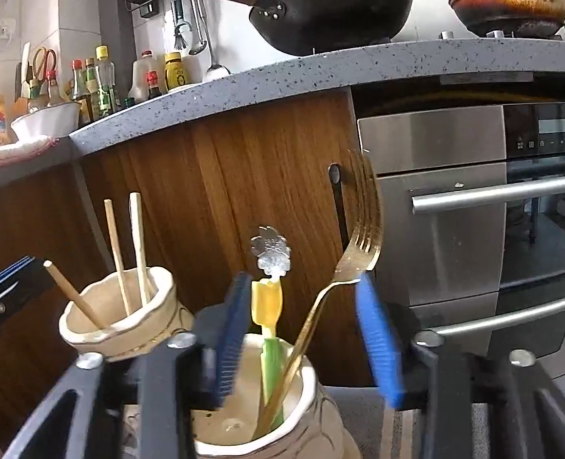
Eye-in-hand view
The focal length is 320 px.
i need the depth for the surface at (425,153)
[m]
0.357 metres, roughly.

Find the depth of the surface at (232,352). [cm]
It's 8.7 centimetres away.

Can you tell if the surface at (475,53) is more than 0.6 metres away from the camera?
No.

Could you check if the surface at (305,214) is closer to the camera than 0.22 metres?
No.

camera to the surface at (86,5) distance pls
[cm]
Close to 72.5 centimetres.

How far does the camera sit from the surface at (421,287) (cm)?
That's 43.1 centimetres.

